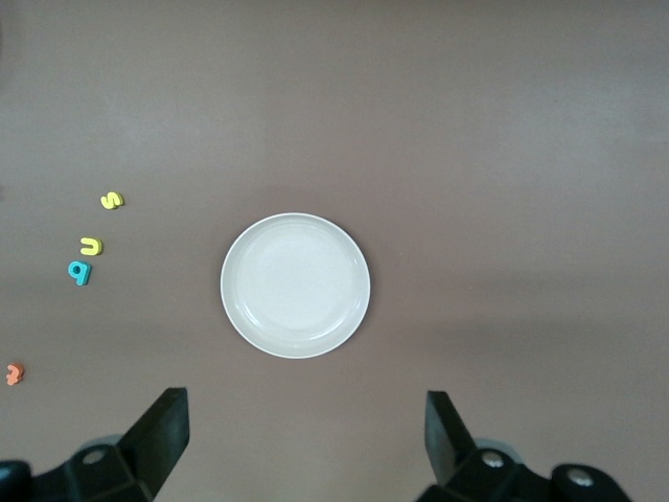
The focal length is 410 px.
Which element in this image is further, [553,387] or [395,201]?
[553,387]

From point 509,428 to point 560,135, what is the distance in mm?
418

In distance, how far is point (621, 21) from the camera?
0.503 meters

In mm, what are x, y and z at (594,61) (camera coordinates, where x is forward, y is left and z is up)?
(510, -327, 244)

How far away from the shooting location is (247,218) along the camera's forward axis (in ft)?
1.797

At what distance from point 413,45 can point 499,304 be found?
0.363 meters

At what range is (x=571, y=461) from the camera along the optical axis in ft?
1.957

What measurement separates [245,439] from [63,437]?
0.276 m

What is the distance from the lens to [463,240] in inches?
21.58

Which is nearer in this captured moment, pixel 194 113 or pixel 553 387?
pixel 194 113

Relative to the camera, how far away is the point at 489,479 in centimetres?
9.7

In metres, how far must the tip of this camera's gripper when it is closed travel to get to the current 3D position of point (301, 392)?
0.449

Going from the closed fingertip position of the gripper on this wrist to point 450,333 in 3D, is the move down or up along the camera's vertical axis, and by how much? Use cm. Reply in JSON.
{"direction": "down", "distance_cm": 5.4}

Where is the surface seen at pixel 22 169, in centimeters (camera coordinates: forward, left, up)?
(54.2, 42.6, 11.2)

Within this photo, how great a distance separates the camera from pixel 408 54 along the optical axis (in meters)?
0.512

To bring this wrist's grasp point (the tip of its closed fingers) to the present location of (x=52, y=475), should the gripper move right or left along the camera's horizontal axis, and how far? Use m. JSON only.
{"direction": "left", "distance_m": 0.064}

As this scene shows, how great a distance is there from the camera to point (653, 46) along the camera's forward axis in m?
0.506

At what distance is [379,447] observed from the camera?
1.965ft

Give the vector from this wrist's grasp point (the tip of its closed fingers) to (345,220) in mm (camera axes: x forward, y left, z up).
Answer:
(382, -22, 103)

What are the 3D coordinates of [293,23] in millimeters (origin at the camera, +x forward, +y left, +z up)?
(508, 56, 290)

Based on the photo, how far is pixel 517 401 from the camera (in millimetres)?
584

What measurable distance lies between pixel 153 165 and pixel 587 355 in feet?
2.162

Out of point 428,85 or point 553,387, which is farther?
point 553,387

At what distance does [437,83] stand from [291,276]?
318 millimetres

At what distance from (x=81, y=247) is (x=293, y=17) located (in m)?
0.420
